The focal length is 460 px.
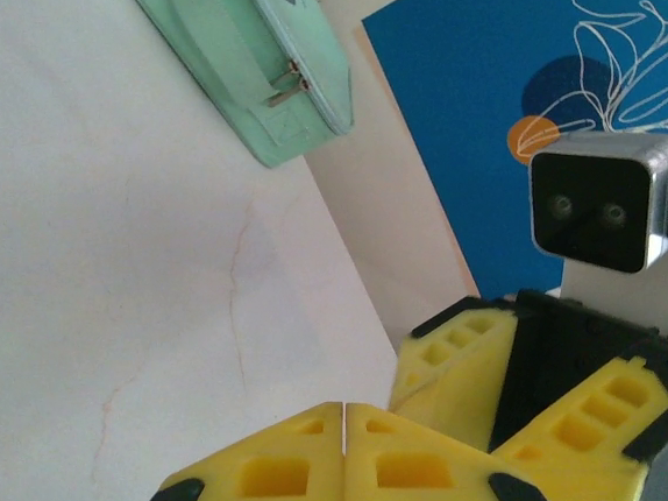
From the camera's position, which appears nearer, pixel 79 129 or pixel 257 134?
pixel 79 129

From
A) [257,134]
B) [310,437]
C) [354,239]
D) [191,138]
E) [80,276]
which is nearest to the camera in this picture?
[310,437]

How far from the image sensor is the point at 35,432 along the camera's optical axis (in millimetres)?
169

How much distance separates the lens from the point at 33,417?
170 mm

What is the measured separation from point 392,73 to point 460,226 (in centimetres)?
21.7

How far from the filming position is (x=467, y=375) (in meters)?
0.153

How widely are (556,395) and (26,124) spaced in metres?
0.264

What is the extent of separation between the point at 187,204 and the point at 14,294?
0.142 m

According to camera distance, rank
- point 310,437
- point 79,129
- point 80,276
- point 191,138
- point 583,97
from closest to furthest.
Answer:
1. point 310,437
2. point 80,276
3. point 79,129
4. point 191,138
5. point 583,97

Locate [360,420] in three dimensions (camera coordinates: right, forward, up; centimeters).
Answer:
(0.5, 8.1, -3.0)

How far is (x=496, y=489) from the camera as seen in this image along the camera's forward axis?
0.059 metres

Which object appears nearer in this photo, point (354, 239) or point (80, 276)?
point (80, 276)

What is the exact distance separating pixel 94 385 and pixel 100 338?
0.85 inches

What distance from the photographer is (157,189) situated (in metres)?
0.289

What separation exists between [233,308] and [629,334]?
9.15 inches

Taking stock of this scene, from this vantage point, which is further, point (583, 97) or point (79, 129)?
point (583, 97)

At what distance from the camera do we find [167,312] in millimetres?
254

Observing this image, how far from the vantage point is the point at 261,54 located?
1.201ft

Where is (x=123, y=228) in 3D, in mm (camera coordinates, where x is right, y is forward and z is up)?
(-114, 249, 12)

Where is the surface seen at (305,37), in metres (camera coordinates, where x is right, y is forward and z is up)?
(-0.026, 0.426, 0.198)

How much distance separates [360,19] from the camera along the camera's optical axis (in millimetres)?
582

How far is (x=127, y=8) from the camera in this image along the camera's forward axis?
0.338 metres

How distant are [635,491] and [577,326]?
0.242 feet
